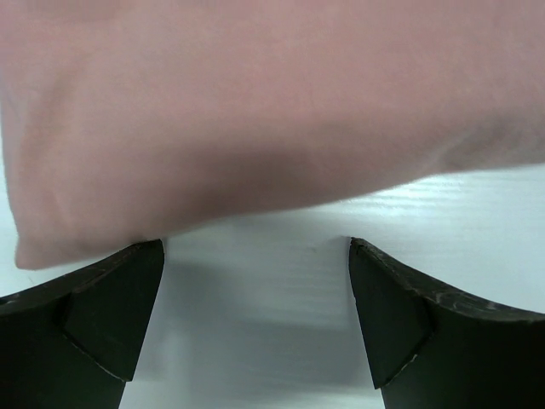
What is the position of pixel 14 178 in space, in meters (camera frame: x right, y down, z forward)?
(-0.119, -0.014, 0.156)

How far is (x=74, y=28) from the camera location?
0.150m

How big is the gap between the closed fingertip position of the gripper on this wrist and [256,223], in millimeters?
10

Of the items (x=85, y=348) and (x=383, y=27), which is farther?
(x=383, y=27)

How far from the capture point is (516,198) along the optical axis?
0.146 meters

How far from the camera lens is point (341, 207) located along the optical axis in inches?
5.89

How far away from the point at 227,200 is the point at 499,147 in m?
0.119

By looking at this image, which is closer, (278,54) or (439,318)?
(439,318)

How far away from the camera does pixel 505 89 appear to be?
0.138 metres

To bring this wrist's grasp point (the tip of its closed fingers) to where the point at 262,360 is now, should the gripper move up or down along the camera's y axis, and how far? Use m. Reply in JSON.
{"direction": "down", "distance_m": 0.055}

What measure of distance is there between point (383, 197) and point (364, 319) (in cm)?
5.4

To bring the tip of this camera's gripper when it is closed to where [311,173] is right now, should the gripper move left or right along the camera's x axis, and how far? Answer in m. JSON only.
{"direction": "right", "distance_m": 0.025}

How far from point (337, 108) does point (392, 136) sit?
2.6 cm

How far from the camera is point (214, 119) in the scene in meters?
0.142

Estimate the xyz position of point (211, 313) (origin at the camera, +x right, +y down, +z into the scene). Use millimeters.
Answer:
(-25, 50, 156)

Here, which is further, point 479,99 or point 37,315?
point 479,99

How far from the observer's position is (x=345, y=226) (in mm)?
150

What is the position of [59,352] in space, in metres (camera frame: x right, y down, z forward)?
(-0.048, 0.034, 0.077)

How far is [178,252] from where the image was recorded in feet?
0.509

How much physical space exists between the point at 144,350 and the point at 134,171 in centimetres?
8.5

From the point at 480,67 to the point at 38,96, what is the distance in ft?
0.644

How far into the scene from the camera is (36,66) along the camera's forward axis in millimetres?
152

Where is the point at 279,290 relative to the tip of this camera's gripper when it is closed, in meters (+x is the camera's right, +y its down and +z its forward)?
(0.012, 0.021, 0.005)

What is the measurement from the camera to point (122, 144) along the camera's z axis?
146 millimetres

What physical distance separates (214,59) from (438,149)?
0.104 m
